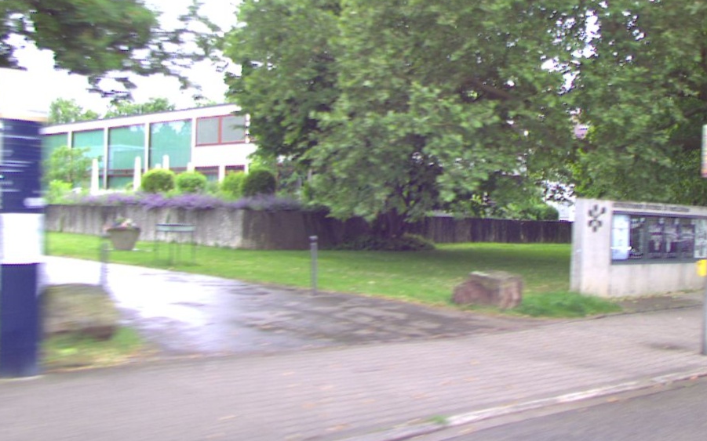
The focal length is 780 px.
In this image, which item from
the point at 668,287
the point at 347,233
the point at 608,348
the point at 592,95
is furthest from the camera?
the point at 347,233

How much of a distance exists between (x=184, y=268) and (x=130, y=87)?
5596 mm

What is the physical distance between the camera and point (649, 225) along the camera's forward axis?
1554 cm

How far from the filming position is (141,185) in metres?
33.5

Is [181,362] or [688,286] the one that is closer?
[181,362]

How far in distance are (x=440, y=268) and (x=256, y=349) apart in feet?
43.1

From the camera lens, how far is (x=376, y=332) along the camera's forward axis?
401 inches

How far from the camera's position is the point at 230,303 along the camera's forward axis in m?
12.2

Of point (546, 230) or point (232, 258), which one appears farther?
point (546, 230)

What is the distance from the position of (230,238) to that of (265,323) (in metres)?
17.9

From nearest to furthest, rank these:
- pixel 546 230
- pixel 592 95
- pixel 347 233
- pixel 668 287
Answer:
pixel 668 287
pixel 592 95
pixel 347 233
pixel 546 230

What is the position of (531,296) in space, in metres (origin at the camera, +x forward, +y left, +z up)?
(13.29, -3.05, -1.26)

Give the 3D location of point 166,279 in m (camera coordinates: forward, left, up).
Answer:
(15.69, 3.75, -1.14)

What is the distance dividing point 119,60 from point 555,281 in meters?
9.92

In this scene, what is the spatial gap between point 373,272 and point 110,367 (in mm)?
12093

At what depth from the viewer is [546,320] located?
11818 millimetres

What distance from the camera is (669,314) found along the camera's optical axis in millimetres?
13164

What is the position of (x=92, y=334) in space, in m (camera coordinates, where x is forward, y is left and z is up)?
(7.94, 2.67, -1.13)

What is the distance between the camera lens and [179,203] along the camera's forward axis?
29.8 meters

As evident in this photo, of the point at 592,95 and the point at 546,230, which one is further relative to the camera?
the point at 546,230

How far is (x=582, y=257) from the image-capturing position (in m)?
14.1

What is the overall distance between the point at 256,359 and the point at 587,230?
26.7 ft

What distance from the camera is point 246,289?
14.0 metres
